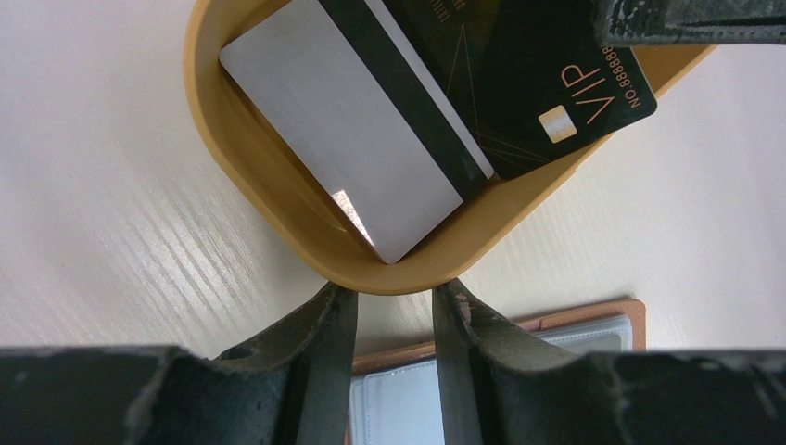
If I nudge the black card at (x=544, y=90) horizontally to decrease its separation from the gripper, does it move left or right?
Left.

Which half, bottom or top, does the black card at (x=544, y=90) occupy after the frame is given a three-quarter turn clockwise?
Top.

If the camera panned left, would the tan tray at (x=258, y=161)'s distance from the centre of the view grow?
No.

